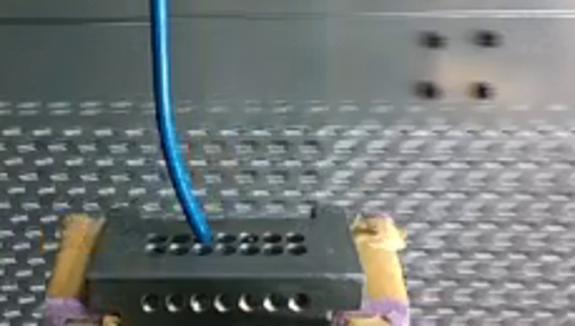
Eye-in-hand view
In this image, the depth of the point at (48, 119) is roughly 0.465 m.
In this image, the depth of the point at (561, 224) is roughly 0.483 m.
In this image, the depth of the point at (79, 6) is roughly 0.442 m.
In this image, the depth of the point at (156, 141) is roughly 0.469 m.
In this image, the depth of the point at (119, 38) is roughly 0.448 m.
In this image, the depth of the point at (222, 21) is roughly 0.444 m.
